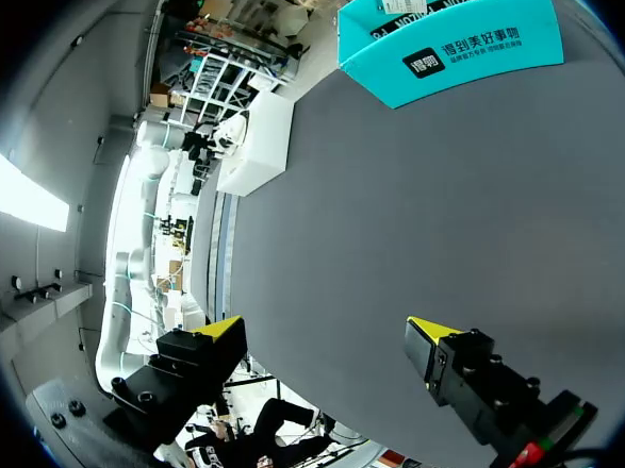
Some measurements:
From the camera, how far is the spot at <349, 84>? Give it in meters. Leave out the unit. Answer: 0.514
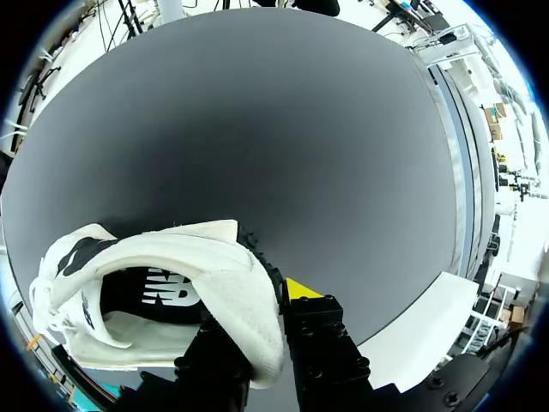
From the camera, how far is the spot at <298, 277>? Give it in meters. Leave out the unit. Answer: 0.214
